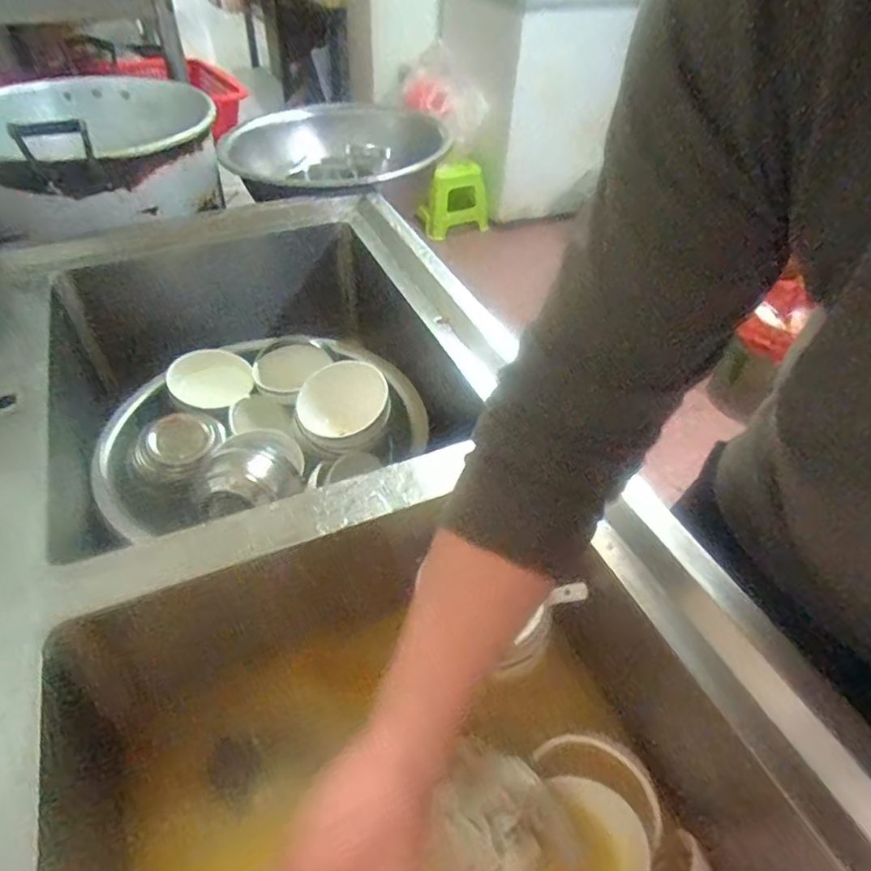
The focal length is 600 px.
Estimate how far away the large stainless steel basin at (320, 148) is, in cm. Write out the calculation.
Edges: (217, 154), (452, 141)
Real span ≈ 44.0 cm
Apparent span = √((452 − 217)² + (154 − 141)²) = 235 px
Distance = focal length × real span / apparent span = 600 × 44.0 / 235 = 112.3 cm
